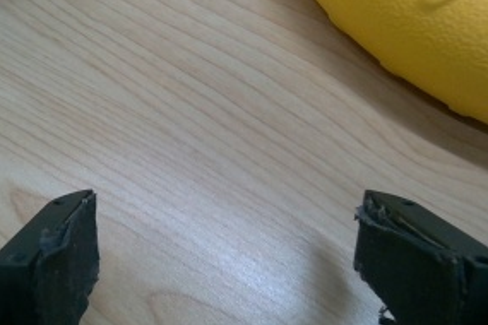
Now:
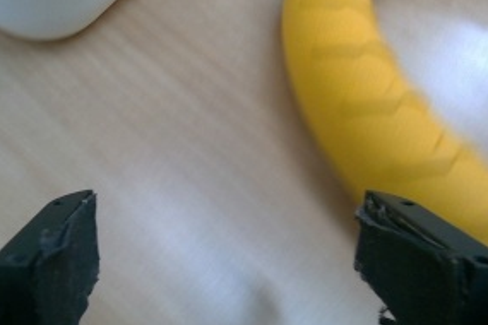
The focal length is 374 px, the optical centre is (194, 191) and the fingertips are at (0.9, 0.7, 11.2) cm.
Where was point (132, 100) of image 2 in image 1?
[125, 11]
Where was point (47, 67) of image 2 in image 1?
out of view
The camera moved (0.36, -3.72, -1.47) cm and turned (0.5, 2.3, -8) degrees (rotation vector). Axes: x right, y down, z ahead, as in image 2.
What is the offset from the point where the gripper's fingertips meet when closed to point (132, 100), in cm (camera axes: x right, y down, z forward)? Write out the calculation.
In image 1: (125, 11)
Lens distortion: small
Without the rotation = (125, 11) rotated by (-0.5, -2.3, 8) degrees = (135, 5)
Shift in y = 5 - 100 = -95 px
Pixels from centre = 5 - 191 = -186 px
Depth = (focal length * move down - pixels from centre * move ahead) / shift = (374 * (-3.72) - (-186) * (-1.47)) / (-95) = (-1391.28 - 273.42) / (-95) = -1664.7 / (-95) = 17.5 cm
Right of the camera = (x - centre x) * depth / focal length = (132 - 194) * 17.5 / 374 = -2.9 cm
Down from the camera = (y - centre y) * depth / focal length = (100 - 191) * 17.5 / 374 = -4.3 cm
From the fingertips = (right, down, depth) - fingertips = (-2.9, -4.3, 17.5) - (0.9, 0.7, 11.2) = (-3.8, -5.0, 6.3) cm
Between the fingers? no
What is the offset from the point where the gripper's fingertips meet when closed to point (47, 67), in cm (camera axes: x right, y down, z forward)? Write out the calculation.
In image 1: out of view, so can't triangulate
Depth by eye ≈ 17.6 cm
Right of the camera = (x - centre x) * depth / focal length = (47 - 194) * 17.6 / 374 = -6.9 cm
Down from the camera = (y - centre y) * depth / focal length = (67 - 191) * 17.6 / 374 = -5.8 cm
From the fingertips = (right, down, depth) - fingertips = (-6.9, -5.8, 17.6) - (0.9, 0.7, 11.2) = (-7.8, -6.5, 6.4) cm
Between the fingers? no
